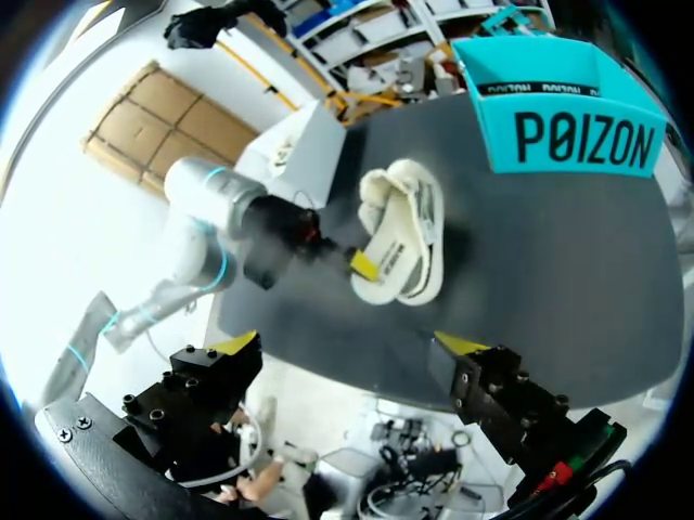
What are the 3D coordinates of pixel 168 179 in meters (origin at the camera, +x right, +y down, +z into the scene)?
(-0.300, -0.131, 0.284)

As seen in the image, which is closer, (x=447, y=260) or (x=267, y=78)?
(x=447, y=260)

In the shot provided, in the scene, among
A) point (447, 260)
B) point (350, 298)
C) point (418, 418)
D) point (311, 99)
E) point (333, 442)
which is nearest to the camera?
point (447, 260)

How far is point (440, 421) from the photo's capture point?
69.8 centimetres

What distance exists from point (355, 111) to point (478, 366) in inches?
98.66

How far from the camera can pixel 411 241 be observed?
28.3 centimetres

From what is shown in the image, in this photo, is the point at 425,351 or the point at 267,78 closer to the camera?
the point at 425,351

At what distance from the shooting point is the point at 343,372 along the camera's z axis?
351 mm

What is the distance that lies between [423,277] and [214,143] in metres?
1.62

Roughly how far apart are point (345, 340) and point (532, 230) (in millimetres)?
351

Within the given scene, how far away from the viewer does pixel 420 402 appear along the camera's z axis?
264 millimetres

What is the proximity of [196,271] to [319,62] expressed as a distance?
2.49m

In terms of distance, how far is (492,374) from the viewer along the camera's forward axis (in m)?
0.06

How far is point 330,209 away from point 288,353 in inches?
13.11

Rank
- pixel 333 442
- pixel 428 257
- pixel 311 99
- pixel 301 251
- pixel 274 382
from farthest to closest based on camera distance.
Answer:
pixel 311 99 → pixel 274 382 → pixel 333 442 → pixel 301 251 → pixel 428 257

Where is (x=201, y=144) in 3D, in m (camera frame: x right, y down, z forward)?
(-0.976, -0.752, 1.174)

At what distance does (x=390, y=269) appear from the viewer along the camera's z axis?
28.2 cm

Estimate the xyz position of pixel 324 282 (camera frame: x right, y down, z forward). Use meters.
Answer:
(-0.045, 0.050, 0.451)

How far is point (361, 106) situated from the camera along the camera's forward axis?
1.99 m

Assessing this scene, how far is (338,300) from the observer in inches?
16.30

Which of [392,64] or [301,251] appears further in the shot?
[392,64]

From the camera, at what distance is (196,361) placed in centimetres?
6.5

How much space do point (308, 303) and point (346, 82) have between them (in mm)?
2634
